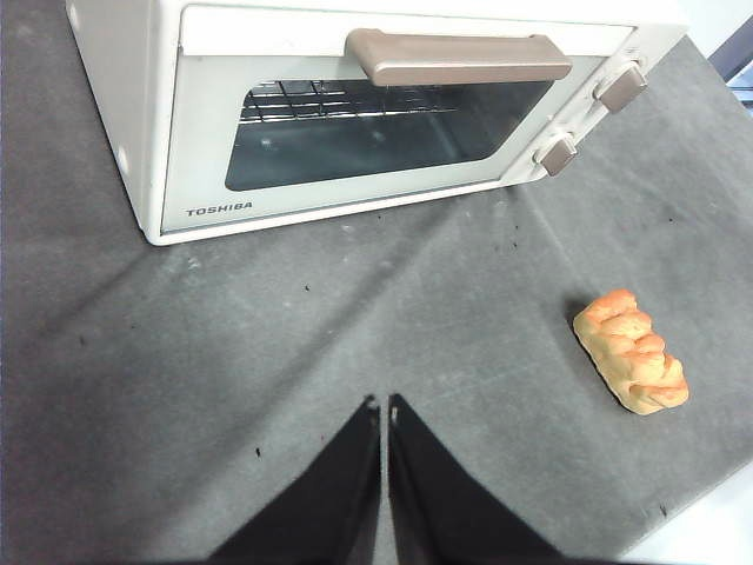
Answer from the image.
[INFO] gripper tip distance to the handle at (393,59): 16.5 cm
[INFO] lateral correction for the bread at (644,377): right
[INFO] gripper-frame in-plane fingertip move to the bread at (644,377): 20.6 cm right, then 14.8 cm down
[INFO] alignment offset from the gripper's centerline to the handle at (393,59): 0.4 cm right, then 8.2 cm up
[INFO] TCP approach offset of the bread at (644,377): 25.9 cm
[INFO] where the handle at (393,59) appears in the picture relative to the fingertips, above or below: above
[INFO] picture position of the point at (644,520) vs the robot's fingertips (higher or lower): lower
